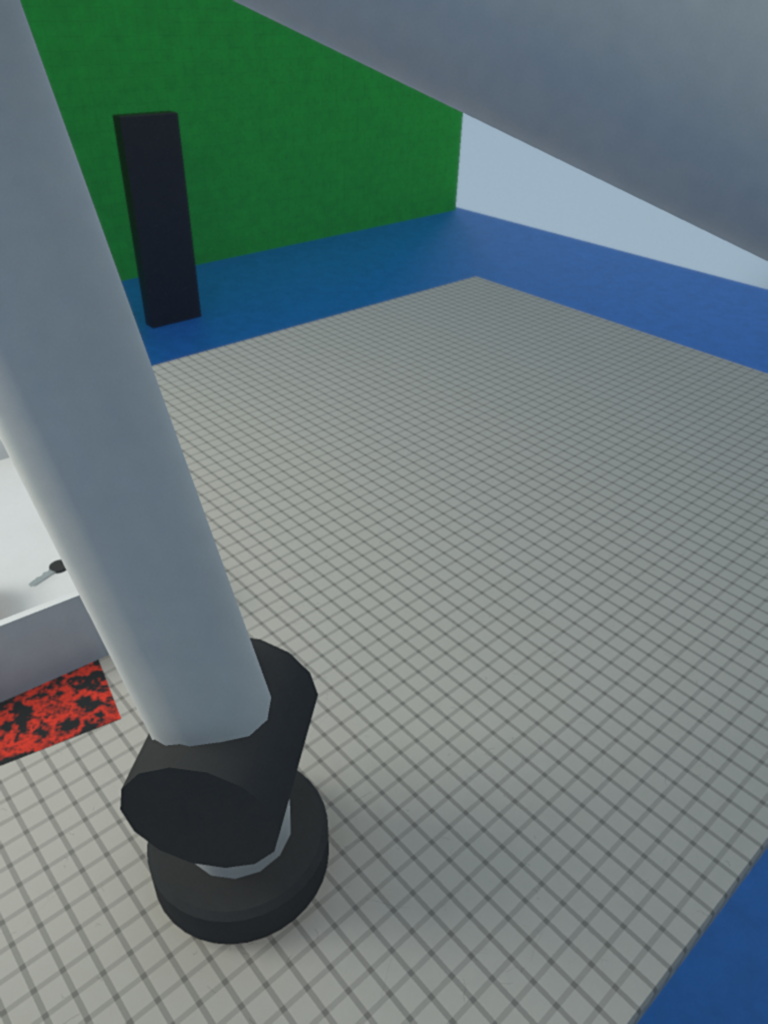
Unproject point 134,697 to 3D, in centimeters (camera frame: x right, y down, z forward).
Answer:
(-12.9, 9.6, 38.6)

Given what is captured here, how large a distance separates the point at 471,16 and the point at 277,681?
0.343 meters

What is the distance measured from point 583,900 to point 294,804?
0.201 meters

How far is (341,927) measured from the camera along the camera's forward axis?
18.64 inches

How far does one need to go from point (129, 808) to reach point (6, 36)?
35.6 centimetres

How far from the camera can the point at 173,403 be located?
1065 mm

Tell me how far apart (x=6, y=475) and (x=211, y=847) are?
63.4 centimetres

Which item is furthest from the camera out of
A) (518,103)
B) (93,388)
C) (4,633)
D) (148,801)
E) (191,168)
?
(191,168)

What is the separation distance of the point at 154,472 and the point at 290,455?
0.637 metres

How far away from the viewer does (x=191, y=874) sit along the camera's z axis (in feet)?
1.520

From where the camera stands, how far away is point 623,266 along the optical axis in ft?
14.702

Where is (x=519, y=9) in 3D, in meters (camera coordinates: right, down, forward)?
(0.037, -0.137, 0.204)

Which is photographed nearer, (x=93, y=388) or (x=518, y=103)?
(x=518, y=103)

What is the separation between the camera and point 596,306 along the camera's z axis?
3.882 m

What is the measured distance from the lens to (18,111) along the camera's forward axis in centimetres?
24.7

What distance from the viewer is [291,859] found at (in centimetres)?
47.3

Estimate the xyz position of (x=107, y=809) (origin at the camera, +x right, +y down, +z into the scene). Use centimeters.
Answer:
(-19.9, 21.4, 53.7)

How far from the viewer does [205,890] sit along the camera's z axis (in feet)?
1.494

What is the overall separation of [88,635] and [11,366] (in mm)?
410

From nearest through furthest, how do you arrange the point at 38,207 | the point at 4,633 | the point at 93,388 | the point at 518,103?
the point at 518,103
the point at 38,207
the point at 93,388
the point at 4,633

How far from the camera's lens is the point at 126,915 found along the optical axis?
0.476 metres

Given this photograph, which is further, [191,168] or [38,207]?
[191,168]
